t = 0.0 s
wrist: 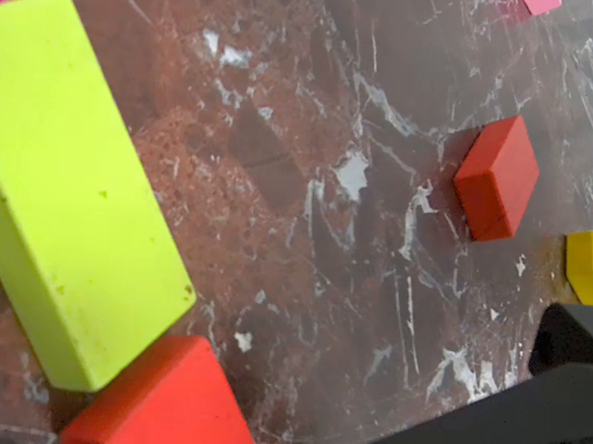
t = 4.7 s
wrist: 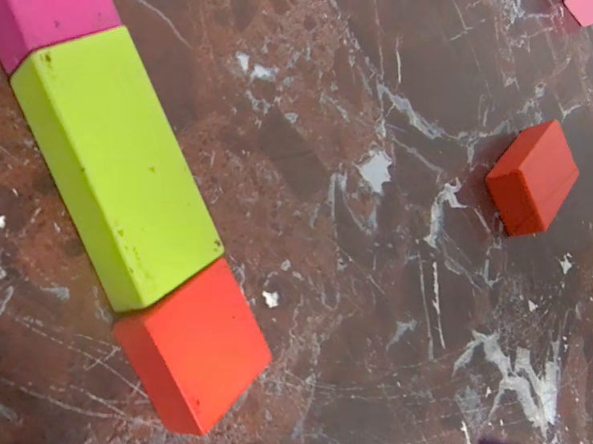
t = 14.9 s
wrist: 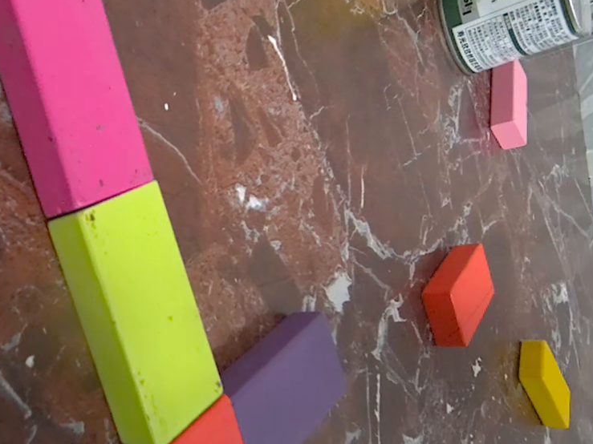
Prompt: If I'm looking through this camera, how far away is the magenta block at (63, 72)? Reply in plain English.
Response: The z-distance from the camera to the magenta block at (63, 72) is 0.119 m.

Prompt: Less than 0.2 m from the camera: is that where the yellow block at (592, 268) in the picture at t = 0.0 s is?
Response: No

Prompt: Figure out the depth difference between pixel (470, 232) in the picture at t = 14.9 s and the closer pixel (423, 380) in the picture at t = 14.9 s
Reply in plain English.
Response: With pixel (423, 380) in the picture at t = 14.9 s set to zero depth, pixel (470, 232) in the picture at t = 14.9 s sits at 0.092 m.

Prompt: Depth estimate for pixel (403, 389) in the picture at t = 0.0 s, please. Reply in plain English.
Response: Pixel (403, 389) in the picture at t = 0.0 s is at a depth of 0.201 m.

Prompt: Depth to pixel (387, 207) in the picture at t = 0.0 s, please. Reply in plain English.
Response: The z-distance from the camera to pixel (387, 207) in the picture at t = 0.0 s is 0.213 m.

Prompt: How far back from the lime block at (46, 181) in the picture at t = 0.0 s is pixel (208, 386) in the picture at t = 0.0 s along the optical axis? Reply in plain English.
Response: The additional distance from the camera to pixel (208, 386) in the picture at t = 0.0 s, beyond the lime block at (46, 181) in the picture at t = 0.0 s, is 0.024 m.

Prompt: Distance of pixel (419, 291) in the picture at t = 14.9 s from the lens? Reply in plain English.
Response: The depth of pixel (419, 291) in the picture at t = 14.9 s is 0.317 m.

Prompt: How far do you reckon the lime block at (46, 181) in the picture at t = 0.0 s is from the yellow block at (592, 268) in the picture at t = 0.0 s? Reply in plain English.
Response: The distance separating the lime block at (46, 181) in the picture at t = 0.0 s and the yellow block at (592, 268) in the picture at t = 0.0 s is roughly 0.360 m.

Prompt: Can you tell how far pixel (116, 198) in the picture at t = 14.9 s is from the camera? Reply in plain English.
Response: In camera coordinates, pixel (116, 198) in the picture at t = 14.9 s has a depth of 0.128 m.

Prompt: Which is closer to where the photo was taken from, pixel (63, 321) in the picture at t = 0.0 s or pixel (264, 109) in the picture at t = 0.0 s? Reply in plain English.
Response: Of pixel (264, 109) in the picture at t = 0.0 s and pixel (63, 321) in the picture at t = 0.0 s, the one nearer the lens is pixel (63, 321) in the picture at t = 0.0 s.

